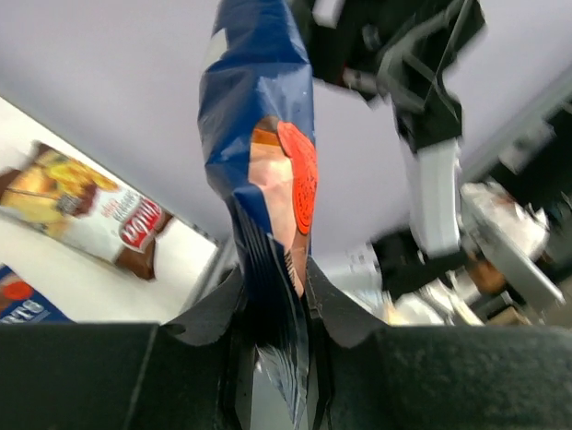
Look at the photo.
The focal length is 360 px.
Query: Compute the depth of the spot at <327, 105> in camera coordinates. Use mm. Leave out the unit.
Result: 737
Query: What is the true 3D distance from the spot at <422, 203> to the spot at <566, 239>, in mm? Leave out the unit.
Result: 4621
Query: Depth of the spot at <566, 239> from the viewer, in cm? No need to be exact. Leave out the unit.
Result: 399
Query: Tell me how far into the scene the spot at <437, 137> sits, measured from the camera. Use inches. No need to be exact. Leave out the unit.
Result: 16
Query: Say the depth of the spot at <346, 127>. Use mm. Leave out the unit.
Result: 753
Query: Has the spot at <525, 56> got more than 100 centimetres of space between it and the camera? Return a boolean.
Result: false
